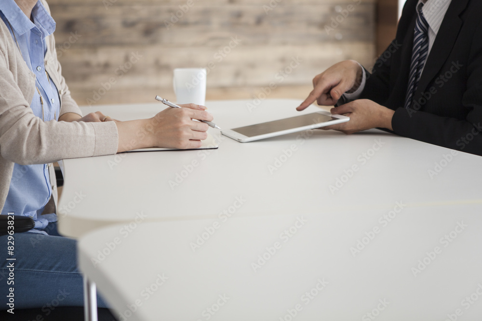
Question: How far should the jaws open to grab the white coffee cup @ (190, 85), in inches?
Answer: 3.3 inches

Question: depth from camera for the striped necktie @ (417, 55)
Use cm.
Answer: 140.6 centimeters

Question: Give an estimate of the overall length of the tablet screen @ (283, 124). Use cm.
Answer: 21.0 centimeters

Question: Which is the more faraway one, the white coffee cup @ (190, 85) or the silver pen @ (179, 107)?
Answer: the white coffee cup

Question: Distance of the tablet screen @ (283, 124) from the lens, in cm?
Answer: 127.9 centimeters

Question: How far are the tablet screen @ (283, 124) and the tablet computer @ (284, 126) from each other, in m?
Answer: 0.021 meters

